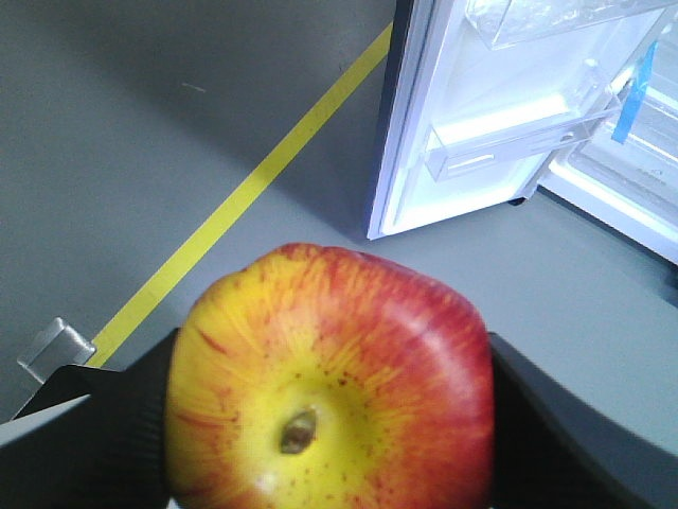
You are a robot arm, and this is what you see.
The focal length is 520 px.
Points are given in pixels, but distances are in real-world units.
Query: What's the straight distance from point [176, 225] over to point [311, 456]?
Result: 117.6 centimetres.
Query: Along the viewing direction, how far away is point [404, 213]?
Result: 105.2 centimetres.
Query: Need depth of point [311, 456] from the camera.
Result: 9.4 centimetres.
